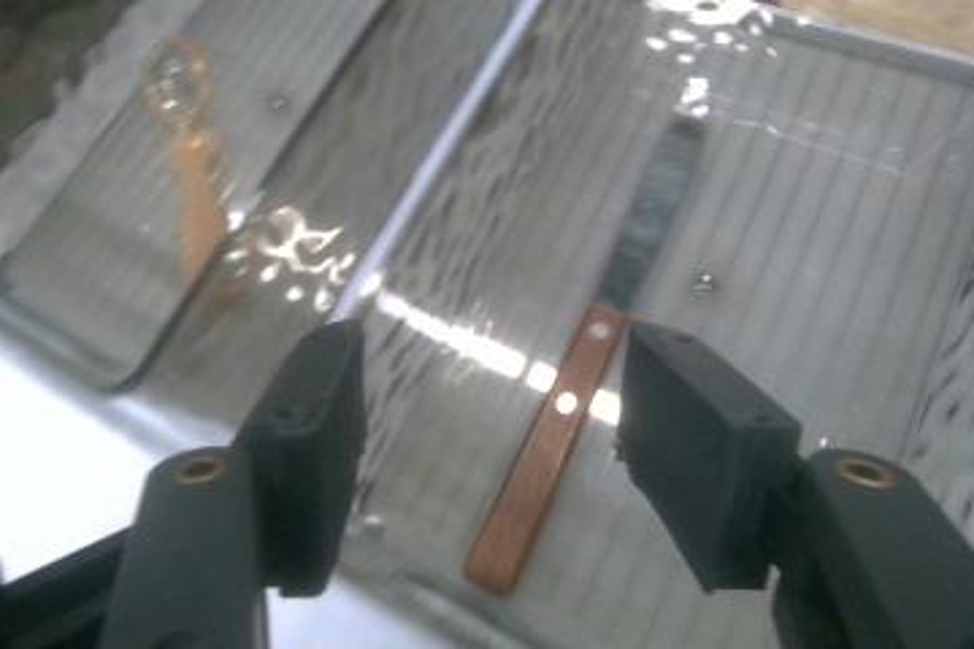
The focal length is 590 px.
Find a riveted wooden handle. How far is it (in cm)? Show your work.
Pixel: (499, 555)
Edges: (484, 584), (617, 312)
Size in the image = √((617 − 484)² + (584 − 312)²) = 303 px
Actual size ≈ 10.2 cm
Depth = focal length × actual size / size in the image = 590 × 10.2 / 303 = 19.9 cm
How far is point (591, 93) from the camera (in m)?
0.241
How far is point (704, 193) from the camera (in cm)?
22.0
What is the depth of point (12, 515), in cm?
22.0
